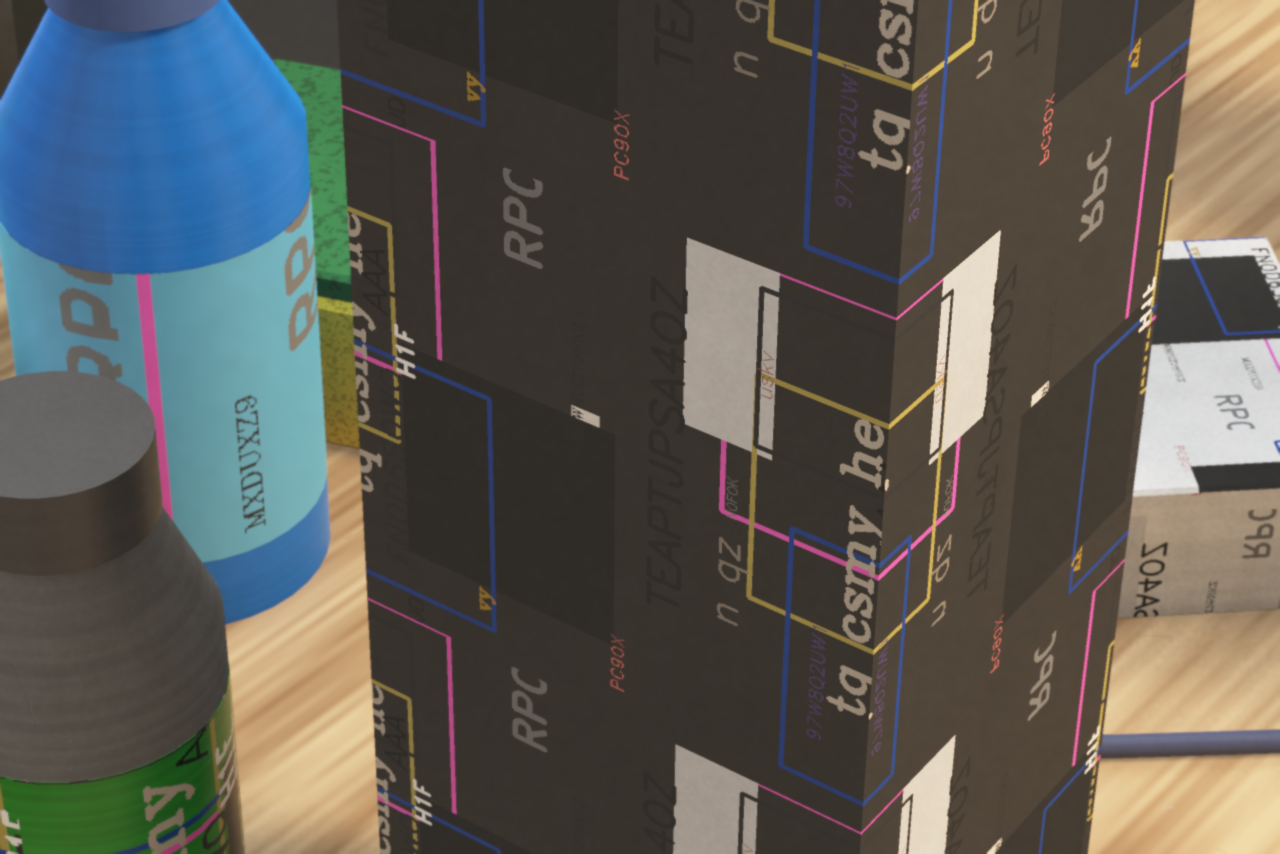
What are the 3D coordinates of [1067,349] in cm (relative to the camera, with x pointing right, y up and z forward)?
(5.2, 0.9, 38.2)

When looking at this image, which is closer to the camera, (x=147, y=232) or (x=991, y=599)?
(x=991, y=599)

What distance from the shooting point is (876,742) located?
37.5 centimetres

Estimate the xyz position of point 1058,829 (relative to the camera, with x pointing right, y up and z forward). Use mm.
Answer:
(58, -56, 442)

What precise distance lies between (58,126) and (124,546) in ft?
0.367

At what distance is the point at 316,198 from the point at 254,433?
0.077 metres

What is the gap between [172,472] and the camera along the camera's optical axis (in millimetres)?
550

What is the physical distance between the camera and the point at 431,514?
1.315 feet

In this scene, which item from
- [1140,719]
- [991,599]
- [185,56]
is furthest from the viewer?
[1140,719]

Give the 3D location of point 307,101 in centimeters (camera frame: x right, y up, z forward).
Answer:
(-6.8, 6.6, 64.5)

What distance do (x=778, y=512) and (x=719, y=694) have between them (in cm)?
3.2

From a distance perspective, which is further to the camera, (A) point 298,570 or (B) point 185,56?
(A) point 298,570

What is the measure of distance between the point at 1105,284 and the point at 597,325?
0.064 m

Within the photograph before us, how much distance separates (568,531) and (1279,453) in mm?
220

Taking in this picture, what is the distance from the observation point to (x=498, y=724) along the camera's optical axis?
41.4cm

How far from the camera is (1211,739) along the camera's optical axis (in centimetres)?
54.3

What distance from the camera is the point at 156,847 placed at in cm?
45.4

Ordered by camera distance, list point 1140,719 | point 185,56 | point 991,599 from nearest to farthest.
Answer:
point 991,599, point 185,56, point 1140,719

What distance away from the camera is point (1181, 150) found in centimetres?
71.3

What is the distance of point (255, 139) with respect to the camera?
1.728 feet

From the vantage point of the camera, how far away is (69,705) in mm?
435

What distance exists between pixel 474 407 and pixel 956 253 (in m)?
0.070
